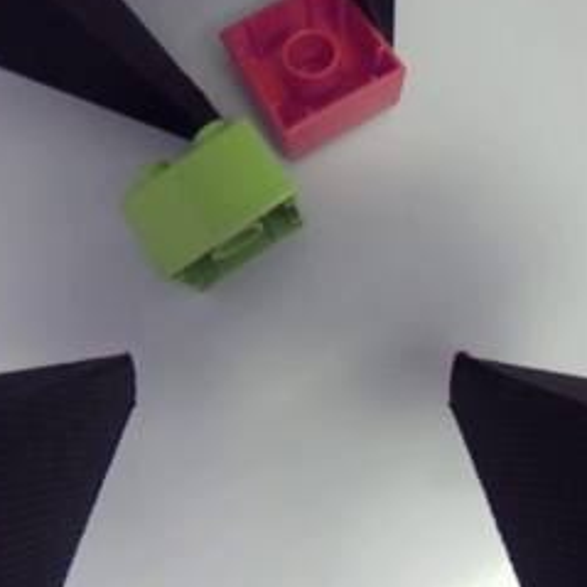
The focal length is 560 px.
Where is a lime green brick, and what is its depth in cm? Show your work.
Location: (209, 202)
Endpoints: (143, 248), (276, 161)
Apparent span = √((276 - 143)² + (248 - 161)²) = 159 px
Real span ≈ 3.2 cm
Depth = focal length · real span / apparent span = 560 · 3.2 / 159 = 11.3 cm
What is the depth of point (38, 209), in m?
0.143
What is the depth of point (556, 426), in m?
0.068
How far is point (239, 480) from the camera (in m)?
0.126
